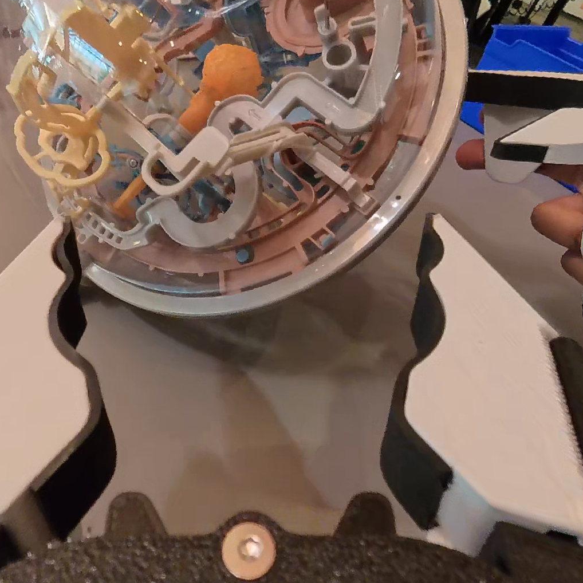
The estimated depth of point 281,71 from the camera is 134 mm.
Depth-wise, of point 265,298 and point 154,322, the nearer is point 265,298.
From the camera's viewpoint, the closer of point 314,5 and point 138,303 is point 314,5.
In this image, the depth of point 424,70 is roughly 145 mm.
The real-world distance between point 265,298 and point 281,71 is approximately 72 mm.
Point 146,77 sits 126 mm from the camera.
